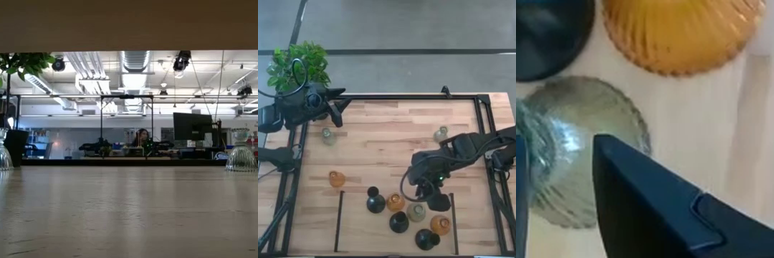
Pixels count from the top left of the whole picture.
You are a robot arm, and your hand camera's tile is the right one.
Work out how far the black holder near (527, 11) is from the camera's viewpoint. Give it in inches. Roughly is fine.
It's about 8 inches away.

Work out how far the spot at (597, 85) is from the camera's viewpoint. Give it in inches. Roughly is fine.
It's about 9 inches away.

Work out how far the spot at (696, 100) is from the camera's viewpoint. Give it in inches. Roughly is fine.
It's about 8 inches away.

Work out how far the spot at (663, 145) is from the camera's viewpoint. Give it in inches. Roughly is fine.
It's about 8 inches away.

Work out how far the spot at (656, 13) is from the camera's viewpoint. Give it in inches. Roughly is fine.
It's about 7 inches away.

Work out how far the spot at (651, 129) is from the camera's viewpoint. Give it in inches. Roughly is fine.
It's about 8 inches away.

